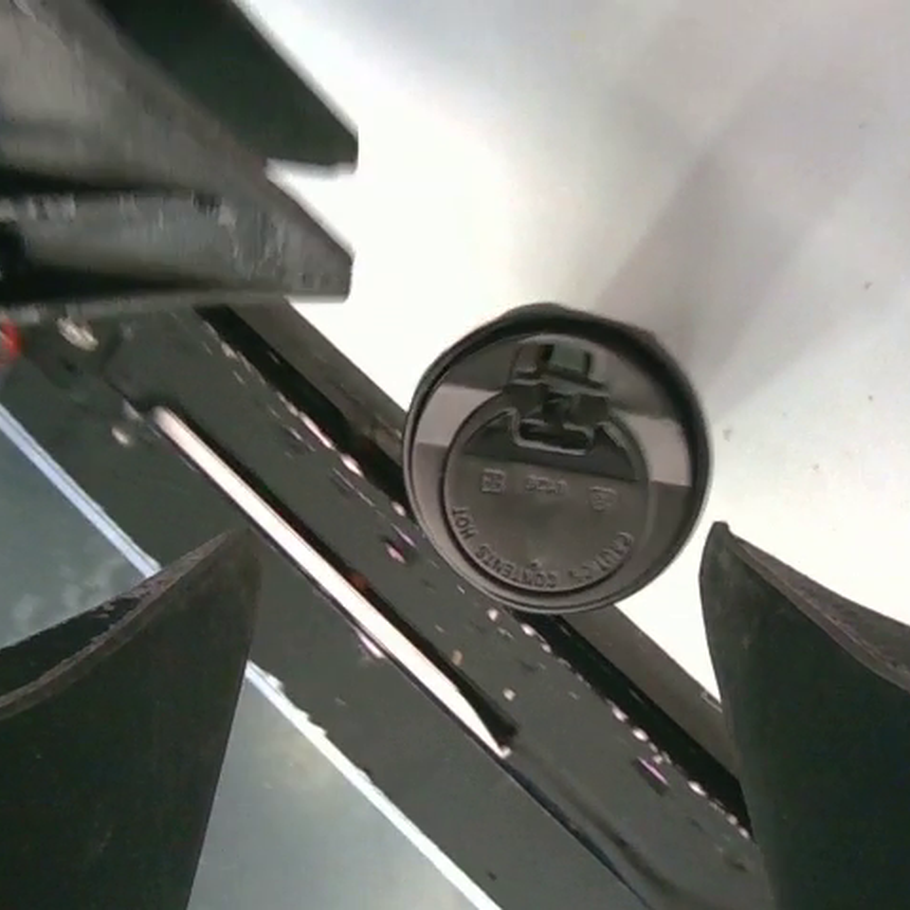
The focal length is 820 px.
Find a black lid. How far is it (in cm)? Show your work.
Location: (554, 459)
Edge pixels: (473, 332), (641, 584)
Apparent span = √((641 - 473)² + (584 - 332)²) = 303 px
Physical span ≈ 8.6 cm
Depth = focal length × physical span / apparent span = 820 × 8.6 / 303 = 23.3 cm
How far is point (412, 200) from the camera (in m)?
0.355
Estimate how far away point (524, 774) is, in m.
0.381
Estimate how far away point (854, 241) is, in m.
0.307
